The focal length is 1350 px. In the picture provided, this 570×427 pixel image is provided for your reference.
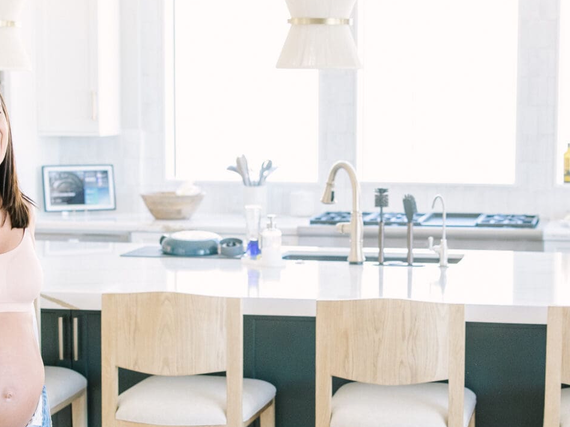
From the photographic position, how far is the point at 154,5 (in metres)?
7.19

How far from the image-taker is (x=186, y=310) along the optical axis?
3863 millimetres

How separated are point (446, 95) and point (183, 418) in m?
3.63

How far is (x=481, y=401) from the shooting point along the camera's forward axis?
165 inches

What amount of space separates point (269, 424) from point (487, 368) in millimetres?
704

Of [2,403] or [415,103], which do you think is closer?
[2,403]

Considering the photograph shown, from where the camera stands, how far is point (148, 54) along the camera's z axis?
7.24 meters

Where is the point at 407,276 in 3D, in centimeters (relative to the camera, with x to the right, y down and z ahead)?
(41, 21, 457)

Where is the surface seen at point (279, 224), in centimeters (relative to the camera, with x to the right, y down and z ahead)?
(-3, 5, 611)

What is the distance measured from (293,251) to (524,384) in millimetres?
1343

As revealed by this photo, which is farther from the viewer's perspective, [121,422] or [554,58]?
[554,58]

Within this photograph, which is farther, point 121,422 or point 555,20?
point 555,20

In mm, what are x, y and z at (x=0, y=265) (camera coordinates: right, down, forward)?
(-582, 106, 2762)

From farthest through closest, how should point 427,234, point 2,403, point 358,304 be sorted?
1. point 427,234
2. point 358,304
3. point 2,403

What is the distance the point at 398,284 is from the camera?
438 centimetres

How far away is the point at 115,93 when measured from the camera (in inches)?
277

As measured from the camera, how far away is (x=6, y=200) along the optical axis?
2.84 metres

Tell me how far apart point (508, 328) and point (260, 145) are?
3.32m

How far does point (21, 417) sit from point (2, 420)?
0.05m

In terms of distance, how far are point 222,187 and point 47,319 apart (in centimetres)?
285

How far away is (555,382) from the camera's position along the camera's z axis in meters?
3.75

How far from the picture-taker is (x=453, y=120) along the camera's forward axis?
7125 mm

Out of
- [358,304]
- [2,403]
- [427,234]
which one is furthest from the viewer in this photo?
[427,234]
